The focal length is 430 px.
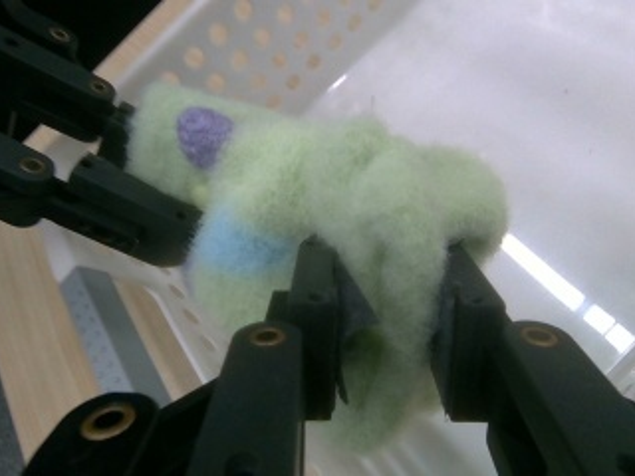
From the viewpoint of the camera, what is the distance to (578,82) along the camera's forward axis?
18.6 cm

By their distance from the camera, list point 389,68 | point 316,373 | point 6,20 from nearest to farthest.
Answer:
point 316,373, point 6,20, point 389,68

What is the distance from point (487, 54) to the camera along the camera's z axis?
0.210 metres

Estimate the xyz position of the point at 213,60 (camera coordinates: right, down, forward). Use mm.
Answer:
(-48, -82, 201)

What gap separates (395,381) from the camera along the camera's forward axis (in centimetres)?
8.7

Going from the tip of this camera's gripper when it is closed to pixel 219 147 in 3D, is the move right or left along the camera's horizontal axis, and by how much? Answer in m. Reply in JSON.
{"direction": "left", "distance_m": 0.037}

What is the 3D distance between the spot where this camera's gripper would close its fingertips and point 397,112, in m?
0.133

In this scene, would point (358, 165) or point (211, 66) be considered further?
point (211, 66)

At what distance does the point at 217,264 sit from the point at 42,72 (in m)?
0.089

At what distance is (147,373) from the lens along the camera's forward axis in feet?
0.457

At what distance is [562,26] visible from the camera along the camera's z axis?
198 millimetres

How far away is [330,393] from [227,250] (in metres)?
0.039

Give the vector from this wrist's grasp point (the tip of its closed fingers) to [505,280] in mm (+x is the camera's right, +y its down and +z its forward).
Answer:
(63, 11, 60)

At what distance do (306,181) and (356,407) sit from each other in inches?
1.95

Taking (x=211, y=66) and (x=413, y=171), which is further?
(x=211, y=66)

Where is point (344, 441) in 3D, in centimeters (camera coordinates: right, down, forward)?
(0.6, 4.5, 9.4)

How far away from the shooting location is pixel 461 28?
0.725 ft

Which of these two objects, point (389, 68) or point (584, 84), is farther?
point (389, 68)

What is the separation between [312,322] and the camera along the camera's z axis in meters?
0.072

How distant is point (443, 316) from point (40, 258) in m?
0.307

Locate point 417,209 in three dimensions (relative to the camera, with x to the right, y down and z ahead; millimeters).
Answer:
(19, -5, 80)

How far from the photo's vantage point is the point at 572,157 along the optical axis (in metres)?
0.177

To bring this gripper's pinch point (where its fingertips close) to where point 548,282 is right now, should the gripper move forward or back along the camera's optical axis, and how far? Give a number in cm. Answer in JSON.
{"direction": "forward", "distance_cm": 5.3}

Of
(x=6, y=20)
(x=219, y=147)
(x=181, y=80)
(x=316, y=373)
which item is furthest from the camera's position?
(x=181, y=80)

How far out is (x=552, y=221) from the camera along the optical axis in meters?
0.172

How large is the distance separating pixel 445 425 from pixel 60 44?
0.189 metres
